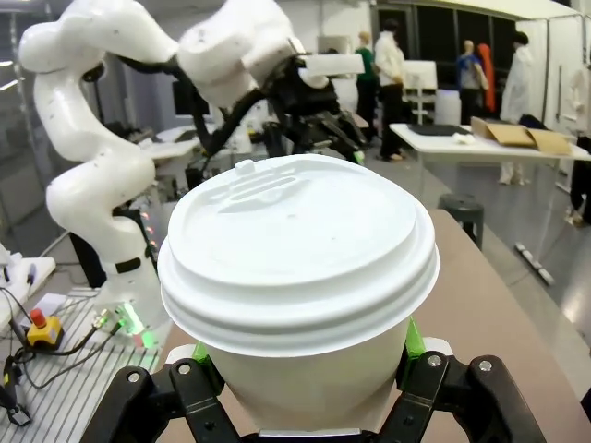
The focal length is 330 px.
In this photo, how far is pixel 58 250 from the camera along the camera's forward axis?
8.609 ft

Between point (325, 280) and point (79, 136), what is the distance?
66.3cm

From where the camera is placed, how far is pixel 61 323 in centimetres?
73.1

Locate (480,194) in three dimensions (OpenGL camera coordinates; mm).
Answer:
(1938, 359, -3158)

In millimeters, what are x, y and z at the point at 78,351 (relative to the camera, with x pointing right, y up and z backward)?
(-523, -295, -649)

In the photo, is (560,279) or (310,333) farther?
(560,279)

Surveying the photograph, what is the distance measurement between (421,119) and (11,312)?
4875 mm

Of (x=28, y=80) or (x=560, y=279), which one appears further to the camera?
(x=28, y=80)

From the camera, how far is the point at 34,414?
46.8 cm

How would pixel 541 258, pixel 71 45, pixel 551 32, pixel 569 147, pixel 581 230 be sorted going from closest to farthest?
pixel 71 45
pixel 569 147
pixel 541 258
pixel 581 230
pixel 551 32

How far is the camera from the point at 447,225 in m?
0.754

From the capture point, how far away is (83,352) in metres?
0.646

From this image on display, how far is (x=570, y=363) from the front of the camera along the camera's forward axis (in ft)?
3.956

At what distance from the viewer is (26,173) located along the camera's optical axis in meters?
2.568

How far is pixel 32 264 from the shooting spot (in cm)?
77.7

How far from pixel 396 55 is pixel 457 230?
365.2cm

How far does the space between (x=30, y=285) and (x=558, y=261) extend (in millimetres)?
3010

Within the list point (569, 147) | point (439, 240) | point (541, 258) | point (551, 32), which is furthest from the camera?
point (551, 32)

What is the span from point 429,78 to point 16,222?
5.533 metres

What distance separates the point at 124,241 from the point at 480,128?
1727mm

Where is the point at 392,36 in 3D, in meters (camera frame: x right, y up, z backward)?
(1.193, 2.367, -3.558)

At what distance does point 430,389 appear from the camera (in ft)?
0.298

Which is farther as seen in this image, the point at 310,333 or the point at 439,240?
the point at 439,240
